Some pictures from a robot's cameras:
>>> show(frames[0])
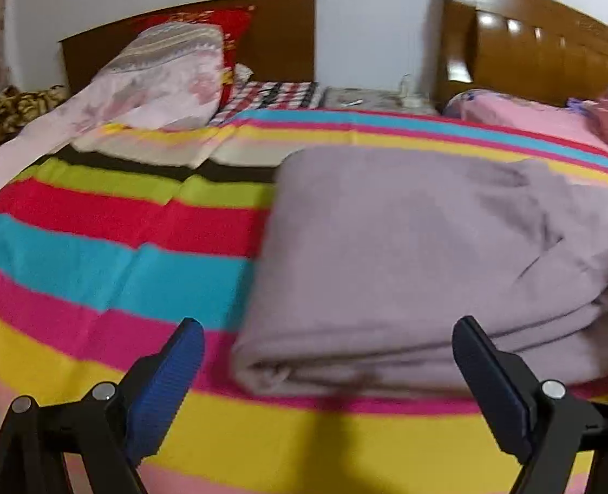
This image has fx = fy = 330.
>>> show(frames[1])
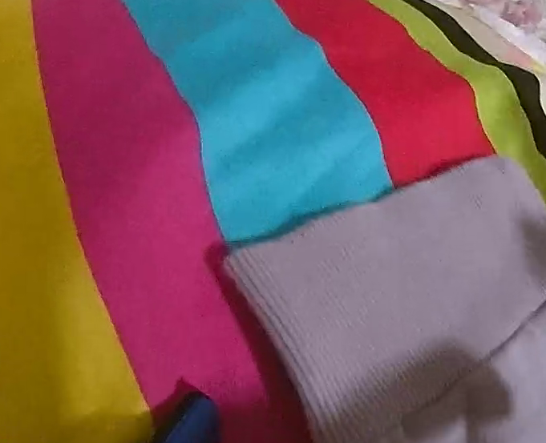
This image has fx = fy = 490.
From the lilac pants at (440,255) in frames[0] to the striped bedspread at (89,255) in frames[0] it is 26.6 cm.
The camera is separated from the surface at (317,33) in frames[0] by 135.0 cm.
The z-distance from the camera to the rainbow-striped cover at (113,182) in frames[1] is 13.6 cm.
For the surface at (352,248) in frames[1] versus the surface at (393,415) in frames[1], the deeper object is the surface at (352,248) in frames[1].
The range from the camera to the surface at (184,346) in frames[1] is 11.9 cm.
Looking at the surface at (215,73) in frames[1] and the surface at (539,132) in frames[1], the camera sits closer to the surface at (215,73) in frames[1].
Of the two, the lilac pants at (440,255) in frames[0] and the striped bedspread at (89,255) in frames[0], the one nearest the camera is the lilac pants.
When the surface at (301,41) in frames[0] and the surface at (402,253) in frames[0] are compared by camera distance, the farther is the surface at (301,41) in frames[0].
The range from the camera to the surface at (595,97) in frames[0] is 115.8 cm.
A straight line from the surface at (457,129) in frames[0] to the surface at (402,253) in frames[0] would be 40.7 cm long.
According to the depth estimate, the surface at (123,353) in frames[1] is 11.2 cm from the camera.
